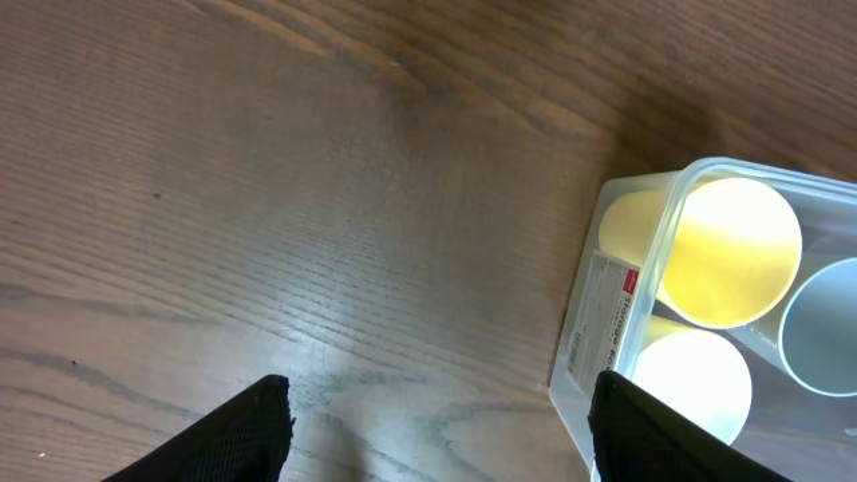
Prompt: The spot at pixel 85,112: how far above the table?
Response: 0.0 centimetres

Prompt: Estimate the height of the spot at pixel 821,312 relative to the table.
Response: 6.6 centimetres

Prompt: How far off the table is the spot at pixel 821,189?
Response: 9.7 centimetres

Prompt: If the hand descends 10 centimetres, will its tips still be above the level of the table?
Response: Yes

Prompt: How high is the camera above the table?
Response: 28.1 centimetres

